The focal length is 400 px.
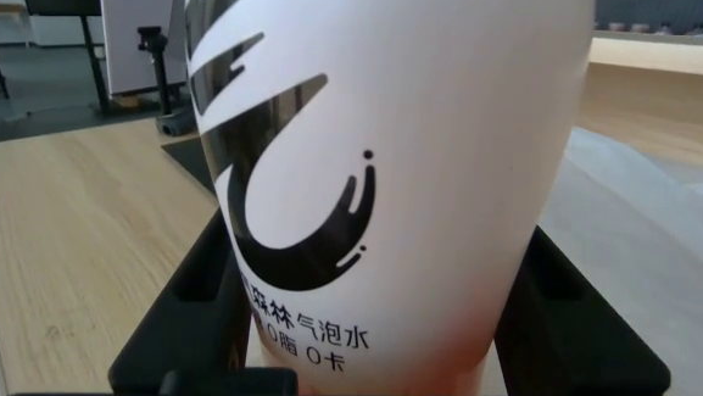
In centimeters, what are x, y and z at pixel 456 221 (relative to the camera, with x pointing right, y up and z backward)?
(1.6, -0.4, -6.4)

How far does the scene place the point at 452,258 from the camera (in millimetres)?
68

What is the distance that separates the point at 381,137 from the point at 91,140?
0.645 meters

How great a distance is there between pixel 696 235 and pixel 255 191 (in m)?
0.145

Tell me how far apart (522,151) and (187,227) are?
0.364 m

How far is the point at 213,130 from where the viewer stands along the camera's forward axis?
68 millimetres

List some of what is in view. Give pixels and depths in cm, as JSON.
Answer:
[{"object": "bottle", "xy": [399, 172], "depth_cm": 5.9}]

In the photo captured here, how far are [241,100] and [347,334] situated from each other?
4.5 cm

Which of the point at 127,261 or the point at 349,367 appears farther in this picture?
the point at 127,261

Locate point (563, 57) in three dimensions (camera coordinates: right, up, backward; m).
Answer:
(0.030, 0.020, -0.058)

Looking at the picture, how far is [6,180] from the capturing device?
0.441 meters

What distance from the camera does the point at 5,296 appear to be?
0.274 metres

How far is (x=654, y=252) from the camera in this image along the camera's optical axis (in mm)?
142

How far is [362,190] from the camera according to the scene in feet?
0.200

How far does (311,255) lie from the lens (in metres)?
0.068

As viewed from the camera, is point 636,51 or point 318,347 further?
point 636,51

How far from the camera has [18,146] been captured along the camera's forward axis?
53.4cm

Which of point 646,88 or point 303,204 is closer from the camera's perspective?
point 303,204
